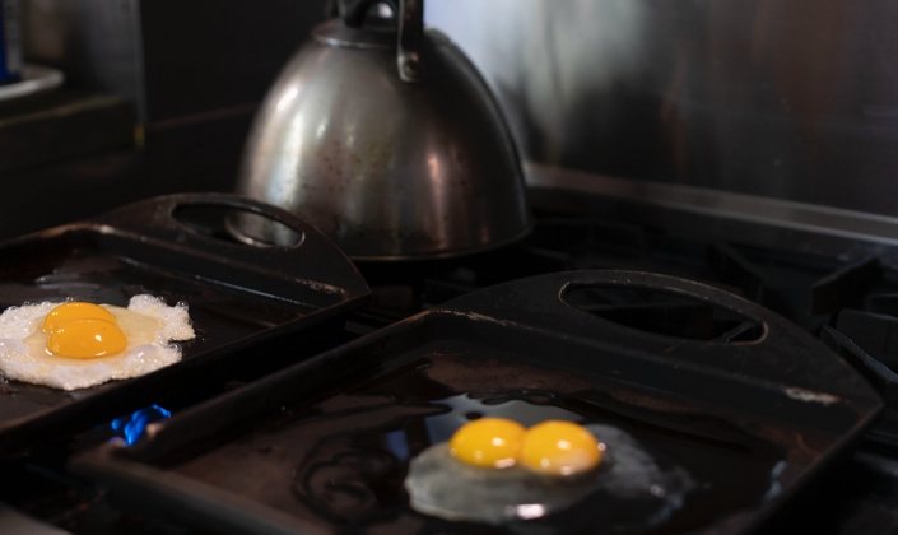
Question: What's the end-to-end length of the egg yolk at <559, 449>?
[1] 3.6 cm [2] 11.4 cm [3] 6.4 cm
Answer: 1

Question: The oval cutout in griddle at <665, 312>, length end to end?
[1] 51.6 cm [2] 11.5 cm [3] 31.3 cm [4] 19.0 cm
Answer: 2

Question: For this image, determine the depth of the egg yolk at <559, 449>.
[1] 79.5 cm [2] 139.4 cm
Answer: 1

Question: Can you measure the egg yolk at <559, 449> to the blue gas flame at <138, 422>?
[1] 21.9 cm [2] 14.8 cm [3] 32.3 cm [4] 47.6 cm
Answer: 1

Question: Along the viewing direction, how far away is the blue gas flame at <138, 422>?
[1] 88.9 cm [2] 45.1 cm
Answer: 1

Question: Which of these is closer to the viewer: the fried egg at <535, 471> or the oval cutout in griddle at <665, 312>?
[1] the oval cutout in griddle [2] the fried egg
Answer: 2

